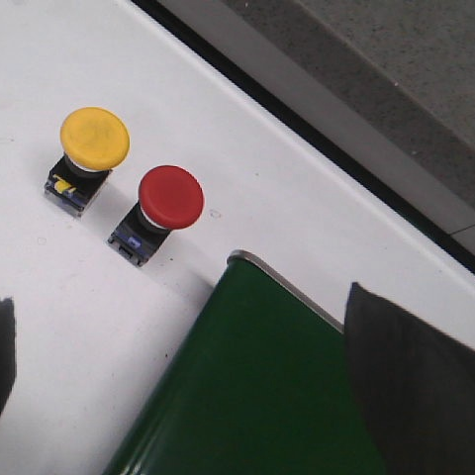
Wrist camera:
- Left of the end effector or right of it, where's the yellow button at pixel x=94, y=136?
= left
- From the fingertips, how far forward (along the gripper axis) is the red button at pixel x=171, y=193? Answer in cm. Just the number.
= 16.1
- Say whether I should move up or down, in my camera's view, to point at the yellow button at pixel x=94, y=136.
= up
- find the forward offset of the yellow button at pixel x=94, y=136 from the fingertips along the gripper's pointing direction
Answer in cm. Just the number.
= 16.9
